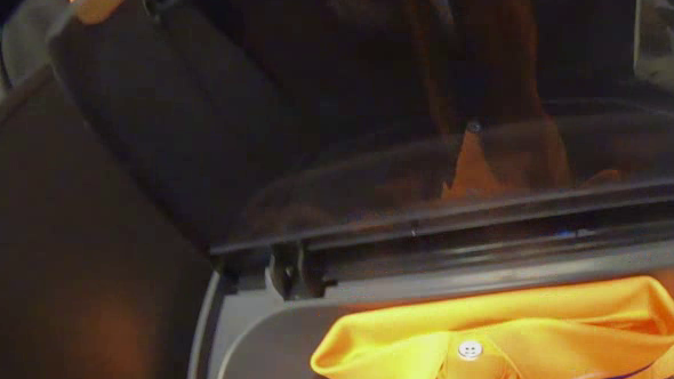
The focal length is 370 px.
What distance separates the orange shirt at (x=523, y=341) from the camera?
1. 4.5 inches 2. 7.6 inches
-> 1
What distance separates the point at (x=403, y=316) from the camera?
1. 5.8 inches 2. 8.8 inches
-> 1
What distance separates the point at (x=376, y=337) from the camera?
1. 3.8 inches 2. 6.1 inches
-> 2
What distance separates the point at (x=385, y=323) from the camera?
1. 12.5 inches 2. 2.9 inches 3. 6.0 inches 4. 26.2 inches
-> 3
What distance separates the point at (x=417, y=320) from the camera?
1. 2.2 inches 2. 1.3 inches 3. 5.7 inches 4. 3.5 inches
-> 3
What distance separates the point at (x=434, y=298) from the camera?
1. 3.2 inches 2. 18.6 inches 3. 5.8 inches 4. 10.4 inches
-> 3
